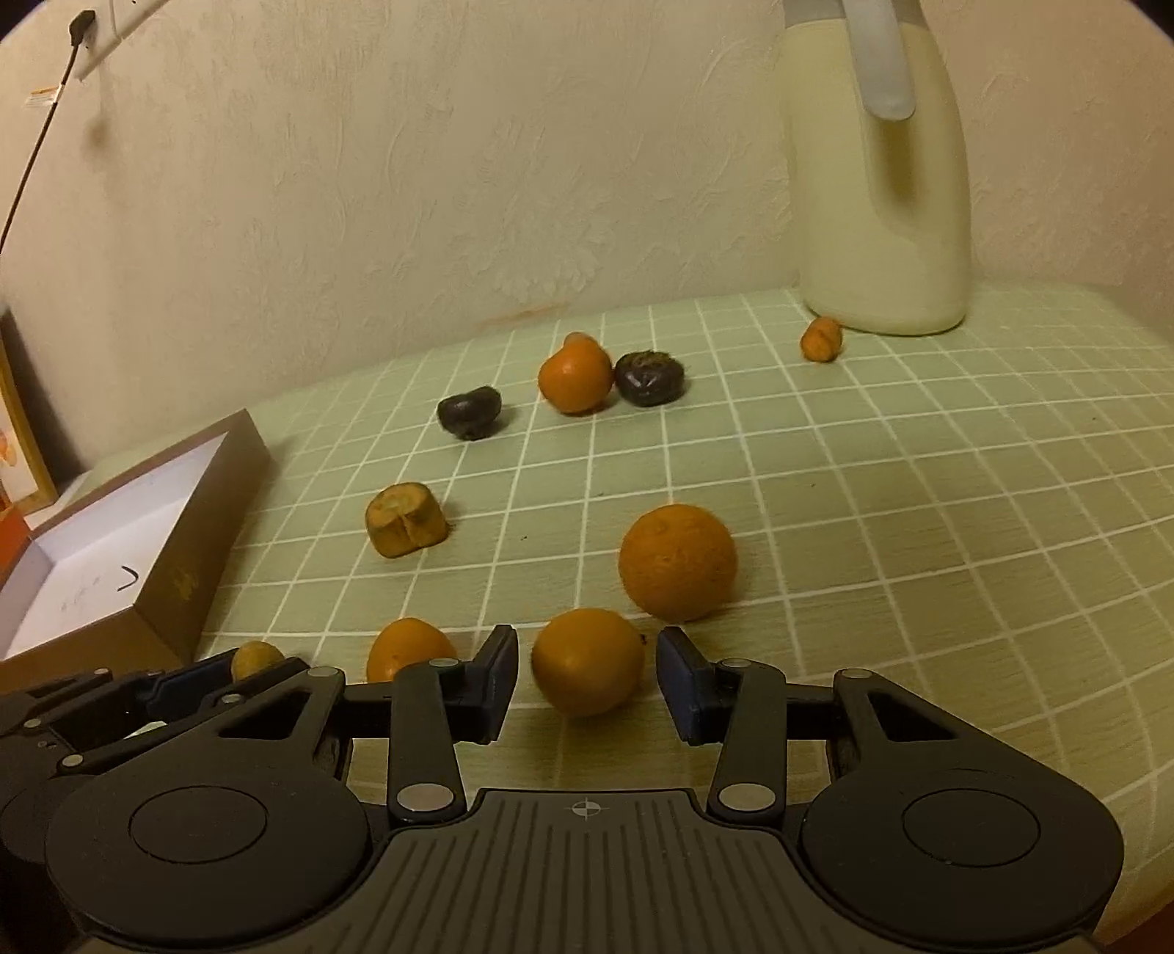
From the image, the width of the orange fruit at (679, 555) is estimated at 3.8cm.
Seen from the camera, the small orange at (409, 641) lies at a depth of 16.6cm.
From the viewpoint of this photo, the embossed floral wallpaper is 38.3cm away.
